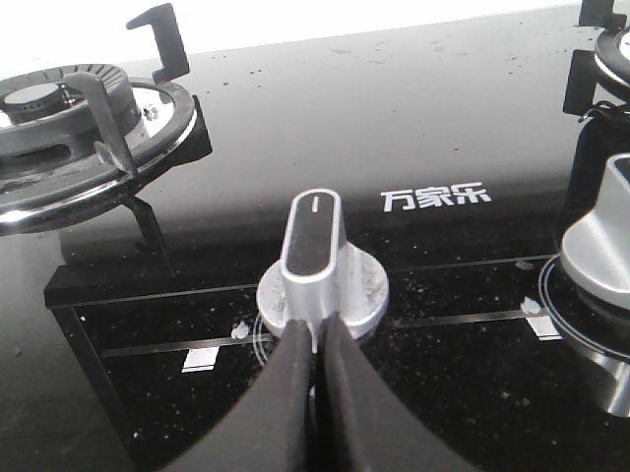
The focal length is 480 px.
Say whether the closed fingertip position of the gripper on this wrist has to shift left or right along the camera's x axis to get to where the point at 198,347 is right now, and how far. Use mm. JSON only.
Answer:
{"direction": "left", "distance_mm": 41}

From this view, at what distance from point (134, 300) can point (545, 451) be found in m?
0.15

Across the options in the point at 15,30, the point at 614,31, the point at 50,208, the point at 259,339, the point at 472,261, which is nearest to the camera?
the point at 259,339

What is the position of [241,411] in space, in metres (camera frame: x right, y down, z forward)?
(-0.011, 0.030, 0.074)

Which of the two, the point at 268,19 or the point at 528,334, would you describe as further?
the point at 268,19

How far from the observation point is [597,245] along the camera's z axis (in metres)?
0.15

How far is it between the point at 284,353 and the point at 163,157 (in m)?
0.23

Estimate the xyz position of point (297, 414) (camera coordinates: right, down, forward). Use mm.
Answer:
(-3, 30, 74)

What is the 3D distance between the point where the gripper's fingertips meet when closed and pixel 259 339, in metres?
0.06

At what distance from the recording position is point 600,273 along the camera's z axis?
0.491ft

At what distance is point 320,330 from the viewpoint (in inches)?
4.14

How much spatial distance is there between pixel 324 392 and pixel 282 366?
0.041 feet

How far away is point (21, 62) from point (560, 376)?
24.74 inches

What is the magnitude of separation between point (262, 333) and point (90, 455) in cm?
6.2

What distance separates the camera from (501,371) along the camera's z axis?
5.81 inches

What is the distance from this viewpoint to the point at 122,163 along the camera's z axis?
268 millimetres

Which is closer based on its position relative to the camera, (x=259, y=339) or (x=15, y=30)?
(x=259, y=339)

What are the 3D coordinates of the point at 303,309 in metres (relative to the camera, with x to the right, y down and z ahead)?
(-0.003, 0.025, 0.132)

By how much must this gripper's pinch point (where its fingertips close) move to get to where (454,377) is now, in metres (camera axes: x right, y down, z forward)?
(0.042, 0.016, 0.032)

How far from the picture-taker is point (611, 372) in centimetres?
14.3

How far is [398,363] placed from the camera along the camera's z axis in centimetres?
15.4

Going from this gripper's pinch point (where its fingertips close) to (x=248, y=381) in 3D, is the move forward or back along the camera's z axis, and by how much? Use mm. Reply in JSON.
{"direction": "forward", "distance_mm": 40}

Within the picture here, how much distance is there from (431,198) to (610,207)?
0.09m

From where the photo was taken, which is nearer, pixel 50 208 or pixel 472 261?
pixel 472 261

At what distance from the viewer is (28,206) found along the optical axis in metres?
0.26

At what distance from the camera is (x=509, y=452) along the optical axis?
0.13 metres

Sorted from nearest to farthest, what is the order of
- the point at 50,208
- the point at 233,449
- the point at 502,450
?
1. the point at 233,449
2. the point at 502,450
3. the point at 50,208
